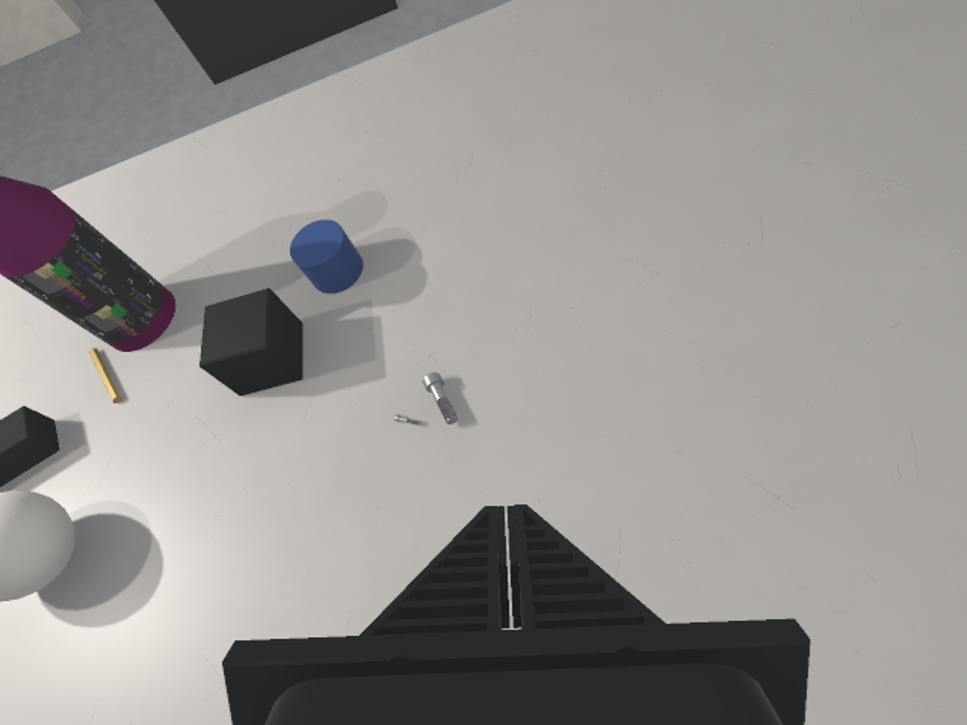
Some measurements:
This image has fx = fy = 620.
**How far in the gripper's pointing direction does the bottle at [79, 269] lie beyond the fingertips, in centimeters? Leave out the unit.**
28.0

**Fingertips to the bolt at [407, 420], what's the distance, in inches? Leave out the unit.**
9.9

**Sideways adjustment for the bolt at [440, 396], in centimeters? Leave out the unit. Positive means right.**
-3.6

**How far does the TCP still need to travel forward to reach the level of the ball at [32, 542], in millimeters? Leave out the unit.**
195

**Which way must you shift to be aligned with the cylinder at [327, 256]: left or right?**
left

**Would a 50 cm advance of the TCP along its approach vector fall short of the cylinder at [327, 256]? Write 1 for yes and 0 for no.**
0

